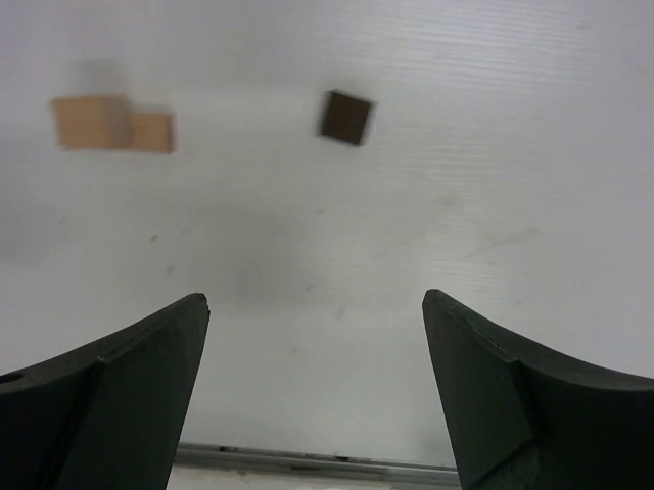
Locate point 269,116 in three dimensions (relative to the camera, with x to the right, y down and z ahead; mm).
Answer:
(-40, -88, 269)

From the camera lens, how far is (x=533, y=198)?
0.28 metres

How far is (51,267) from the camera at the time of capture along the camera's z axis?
316mm

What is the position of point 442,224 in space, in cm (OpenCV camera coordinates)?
(8.3, -1.7, 29.3)

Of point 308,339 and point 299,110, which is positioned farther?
point 308,339

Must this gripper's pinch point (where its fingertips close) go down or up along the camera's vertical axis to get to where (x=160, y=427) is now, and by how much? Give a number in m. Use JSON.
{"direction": "down", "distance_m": 0.029}

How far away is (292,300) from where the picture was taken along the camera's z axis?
1.050 feet

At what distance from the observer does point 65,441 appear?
0.229 feet

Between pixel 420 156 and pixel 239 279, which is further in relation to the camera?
pixel 239 279

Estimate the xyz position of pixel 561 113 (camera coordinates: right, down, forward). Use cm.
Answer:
(15.3, -8.8, 26.3)

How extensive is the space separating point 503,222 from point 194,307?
23.5cm

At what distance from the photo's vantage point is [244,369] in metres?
0.35

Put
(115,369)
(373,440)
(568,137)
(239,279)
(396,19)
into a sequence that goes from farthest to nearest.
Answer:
(373,440)
(239,279)
(568,137)
(396,19)
(115,369)

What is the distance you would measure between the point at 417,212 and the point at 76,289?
27.5cm

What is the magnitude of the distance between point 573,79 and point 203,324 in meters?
0.27

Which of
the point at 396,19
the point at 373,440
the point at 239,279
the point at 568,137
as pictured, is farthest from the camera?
the point at 373,440

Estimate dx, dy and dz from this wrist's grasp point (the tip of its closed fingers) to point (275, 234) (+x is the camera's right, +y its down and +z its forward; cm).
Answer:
(-3.4, -2.9, 15.1)

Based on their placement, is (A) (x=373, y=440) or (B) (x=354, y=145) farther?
(A) (x=373, y=440)

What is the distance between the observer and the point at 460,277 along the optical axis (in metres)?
0.31

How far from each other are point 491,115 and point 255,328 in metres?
0.23

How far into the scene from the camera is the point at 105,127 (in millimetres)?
263

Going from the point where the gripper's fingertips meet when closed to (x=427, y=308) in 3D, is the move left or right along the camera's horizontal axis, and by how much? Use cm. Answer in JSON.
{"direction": "right", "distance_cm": 4.0}

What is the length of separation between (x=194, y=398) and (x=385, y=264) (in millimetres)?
210

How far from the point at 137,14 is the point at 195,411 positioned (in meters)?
0.32

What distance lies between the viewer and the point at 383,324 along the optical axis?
32.5 cm

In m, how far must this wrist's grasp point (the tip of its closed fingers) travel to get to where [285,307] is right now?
0.18

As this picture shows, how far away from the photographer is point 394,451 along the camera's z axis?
14.78 inches
